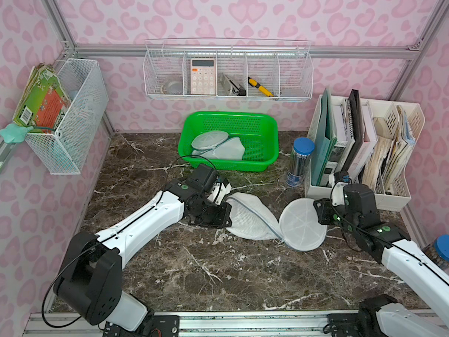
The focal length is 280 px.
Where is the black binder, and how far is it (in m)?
(355, 105), 0.865 m
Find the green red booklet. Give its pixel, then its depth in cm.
(44, 103), 74.7 cm
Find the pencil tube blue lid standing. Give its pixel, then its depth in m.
(304, 147), 0.902 m
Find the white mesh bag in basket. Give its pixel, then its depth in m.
(212, 144), 1.082 m
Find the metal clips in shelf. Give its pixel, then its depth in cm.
(231, 87), 90.9 cm
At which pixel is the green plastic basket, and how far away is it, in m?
(243, 140), 1.199 m
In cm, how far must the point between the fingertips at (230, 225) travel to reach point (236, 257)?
12.6
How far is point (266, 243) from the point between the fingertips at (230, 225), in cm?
16.2
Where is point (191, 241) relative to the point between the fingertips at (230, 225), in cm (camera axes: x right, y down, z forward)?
-12.9, 7.7, 8.8
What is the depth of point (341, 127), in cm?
89.5
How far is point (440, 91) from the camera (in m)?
0.910
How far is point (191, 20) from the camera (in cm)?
91.3
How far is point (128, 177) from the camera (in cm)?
108.0
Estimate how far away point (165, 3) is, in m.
0.874
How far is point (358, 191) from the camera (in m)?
0.640
